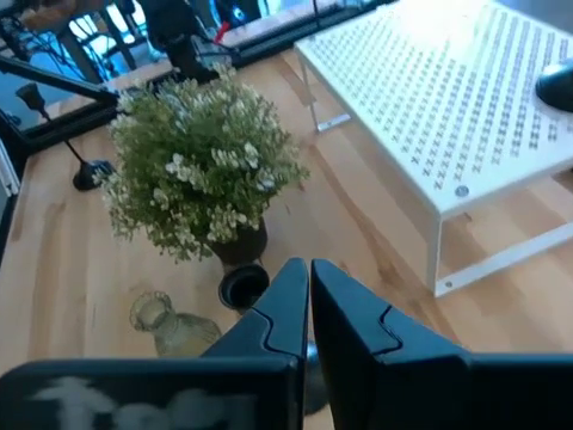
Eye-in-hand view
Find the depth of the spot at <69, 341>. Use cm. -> approx. 45.0 cm
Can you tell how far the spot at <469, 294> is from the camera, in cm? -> approx. 37.6 cm
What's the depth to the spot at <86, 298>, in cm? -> approx. 48.7 cm
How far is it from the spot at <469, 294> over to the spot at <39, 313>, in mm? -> approx. 505 mm
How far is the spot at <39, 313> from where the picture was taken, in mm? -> approx. 488 mm
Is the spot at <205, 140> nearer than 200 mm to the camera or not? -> nope
